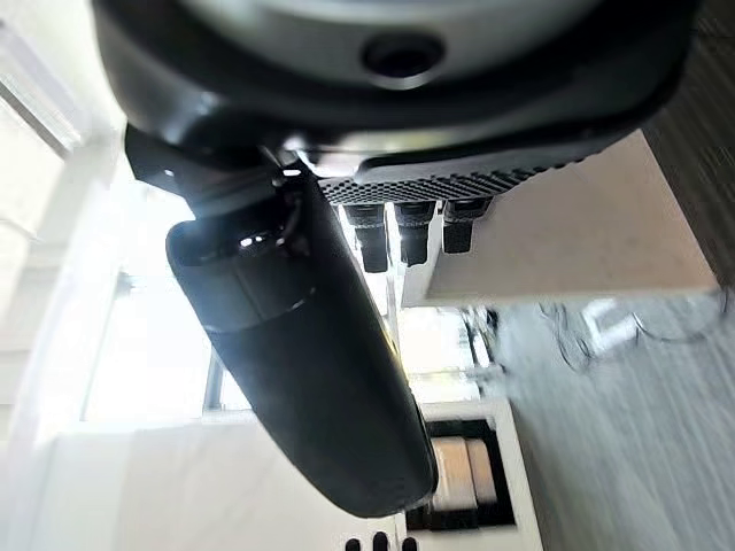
How far from the point at 211,139 is the point at 523,170 (cm)? Tell me briefly.
approx 5 centimetres

How far is the point at 632,435 from where the picture was taken (cm)? Tell me briefly.
Maybe 116 centimetres.

Measure the point at 710,528 to the point at 632,435, straight line. Report lengths in cm. Answer in a sentence.
It's about 32 centimetres.

From where this photo was taken, how far away is the point at 710,528 (cm)? Tell me briefly.
Looks like 87 centimetres.

Along the viewing direction, how far away is the point at 211,139 (cm)? Answer in a sentence.
That's 5 centimetres.

Estimate depth: the point at 659,472. Report lengths in cm. Answer in a sentence.
I'd estimate 104 centimetres.

